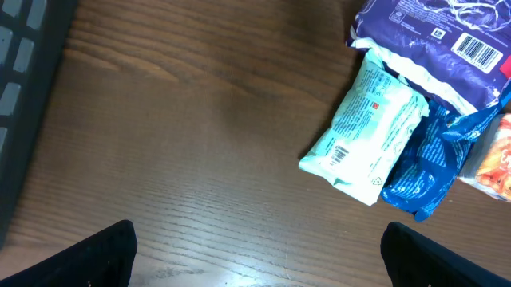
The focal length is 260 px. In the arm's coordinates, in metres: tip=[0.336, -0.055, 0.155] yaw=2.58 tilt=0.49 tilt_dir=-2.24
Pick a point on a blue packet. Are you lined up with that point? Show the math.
Blue packet: pixel (429, 163)
Going straight down, the gripper lands at: (246, 182)
Gap right in the picture ≈ 0.168 m
Gap up in the picture ≈ 0.023 m
Picture right, in the arm's axes = (cos(yaw), sin(yaw)) = (cos(2.58), sin(2.58)) = (-0.846, 0.533)
Picture up, in the arm's axes = (-sin(yaw), cos(yaw)) = (-0.533, -0.846)
Move = gap right × picture right + gap up × picture up = 0.168 × (-0.846, 0.533) + 0.023 × (-0.533, -0.846) = (-0.154, 0.070) m
Target = tip + move = (0.336, -0.055) + (-0.154, 0.070) = (0.182, 0.015) m
Distance to move = √((-0.154)² + 0.070²) = 0.169 m
Lined up (within 0.02 m)? 0.169 ≥ 0.02, so no
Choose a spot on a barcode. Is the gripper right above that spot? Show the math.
Barcode: pixel (481, 55)
Going straight down, the gripper lands at: (246, 182)
Gap right in the picture ≈ 0.196 m
Gap up in the picture ≈ 0.116 m
Picture right, in the arm's axes = (cos(yaw), sin(yaw)) = (cos(2.58), sin(2.58)) = (-0.846, 0.533)
Picture up, in the arm's axes = (-sin(yaw), cos(yaw)) = (-0.533, -0.846)
Move = gap right × picture right + gap up × picture up = 0.196 × (-0.846, 0.533) + 0.116 × (-0.533, -0.846) = (-0.228, 0.006) m
Target = tip + move = (0.336, -0.055) + (-0.228, 0.006) = (0.108, -0.049) m
Distance to move = √((-0.228)² + 0.006²) = 0.228 m
Lined up (within 0.02 m)? 0.228 ≥ 0.02, so no
